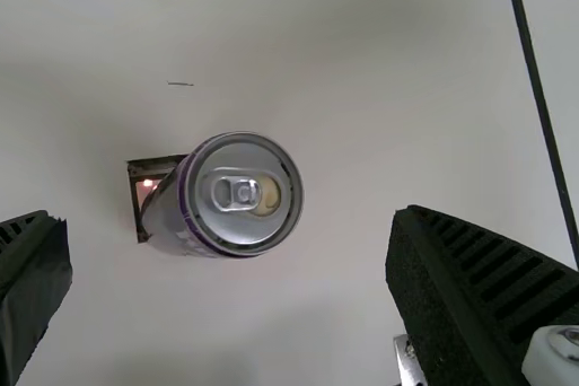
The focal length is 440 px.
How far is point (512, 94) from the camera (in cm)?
50.1
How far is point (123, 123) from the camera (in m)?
0.331
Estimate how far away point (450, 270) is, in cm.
9.0
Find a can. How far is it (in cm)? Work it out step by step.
Position in the image: (229, 201)
Edges: (222, 134), (222, 256)
Size in the image = 256 - 134 = 122 px
Real size: about 5.3 cm
Distance from the camera = focal length * real size / size in the image = 440 * 5.3 / 122 = 19.1 cm
